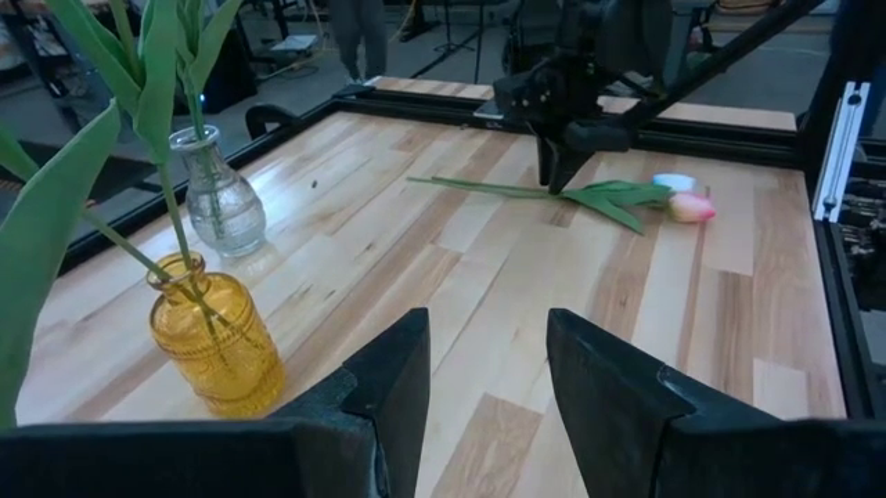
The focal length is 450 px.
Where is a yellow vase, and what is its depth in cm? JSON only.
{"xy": [211, 332], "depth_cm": 29.1}
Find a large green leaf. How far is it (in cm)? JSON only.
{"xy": [97, 42], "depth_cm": 18.3}
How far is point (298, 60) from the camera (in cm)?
415.9
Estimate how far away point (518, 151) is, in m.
0.642
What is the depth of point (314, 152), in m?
0.694
